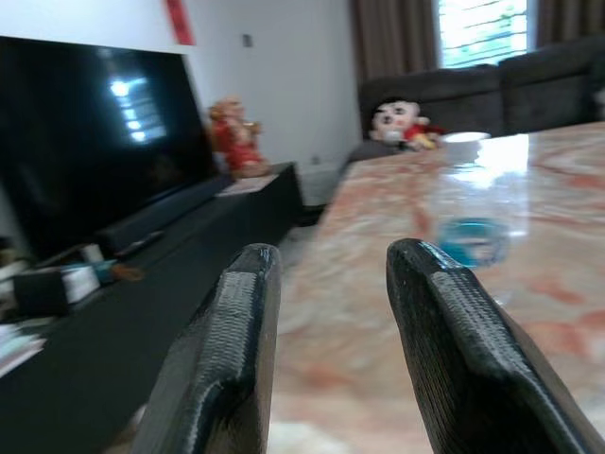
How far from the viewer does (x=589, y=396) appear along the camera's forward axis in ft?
0.68

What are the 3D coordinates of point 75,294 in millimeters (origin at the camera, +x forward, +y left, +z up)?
(863, 524, -162)

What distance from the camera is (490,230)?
265mm

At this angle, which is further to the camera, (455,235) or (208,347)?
(455,235)

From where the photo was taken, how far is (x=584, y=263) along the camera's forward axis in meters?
0.33

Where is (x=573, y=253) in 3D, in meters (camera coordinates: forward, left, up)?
(0.343, -0.241, -0.027)

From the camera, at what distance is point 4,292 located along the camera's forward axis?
90.4 centimetres

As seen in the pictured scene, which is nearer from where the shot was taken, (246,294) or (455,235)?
(246,294)

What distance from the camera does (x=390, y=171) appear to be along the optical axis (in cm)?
77.7

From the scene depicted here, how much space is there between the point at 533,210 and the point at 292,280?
0.29m

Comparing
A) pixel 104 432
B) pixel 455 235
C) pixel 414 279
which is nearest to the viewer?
pixel 414 279

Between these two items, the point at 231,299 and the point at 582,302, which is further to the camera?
the point at 582,302

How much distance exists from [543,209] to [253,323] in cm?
47.7

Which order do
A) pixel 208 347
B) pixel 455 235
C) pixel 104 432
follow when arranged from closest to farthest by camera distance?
pixel 208 347
pixel 455 235
pixel 104 432

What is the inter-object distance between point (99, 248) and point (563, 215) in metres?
1.14

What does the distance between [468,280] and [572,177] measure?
1.861ft

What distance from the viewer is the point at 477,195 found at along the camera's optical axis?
260mm

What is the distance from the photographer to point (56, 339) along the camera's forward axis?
774 mm

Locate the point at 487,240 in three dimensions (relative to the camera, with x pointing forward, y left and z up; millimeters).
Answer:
(266, -126, -12)

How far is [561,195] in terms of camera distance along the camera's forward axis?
469 millimetres

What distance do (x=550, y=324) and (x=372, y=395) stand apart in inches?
5.35

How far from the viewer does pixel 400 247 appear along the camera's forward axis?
0.09 m

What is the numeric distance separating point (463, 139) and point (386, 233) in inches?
9.11
